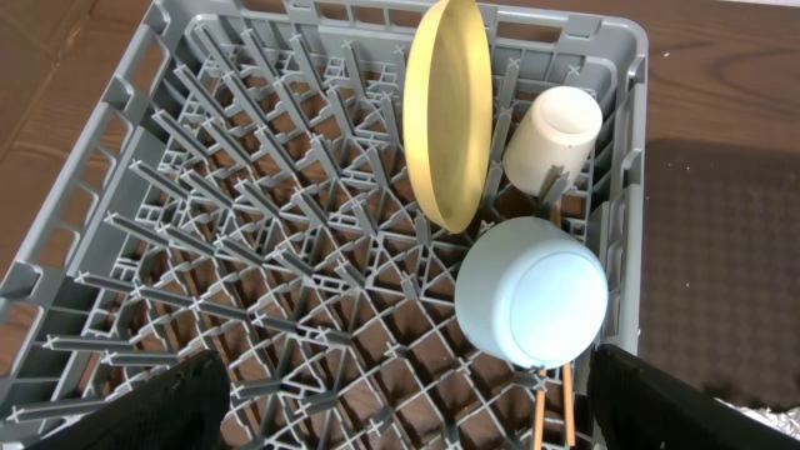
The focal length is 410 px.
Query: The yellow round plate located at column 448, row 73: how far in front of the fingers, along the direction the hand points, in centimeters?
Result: 29.8 centimetres.
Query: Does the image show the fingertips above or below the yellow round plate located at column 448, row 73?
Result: Below.
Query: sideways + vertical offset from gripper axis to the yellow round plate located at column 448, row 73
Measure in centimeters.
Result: Right: 3.8 centimetres and up: 3.7 centimetres.
